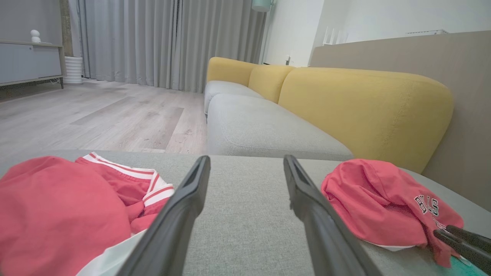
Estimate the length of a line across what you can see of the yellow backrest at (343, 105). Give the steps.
Physical size ≈ 111.4 cm
Edges: (280, 90), (445, 130)
Size in the image = √((445 − 280)² + (130 − 90)²) = 170 px
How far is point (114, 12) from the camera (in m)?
2.74
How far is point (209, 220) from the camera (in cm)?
24.1
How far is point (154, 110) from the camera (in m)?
1.95
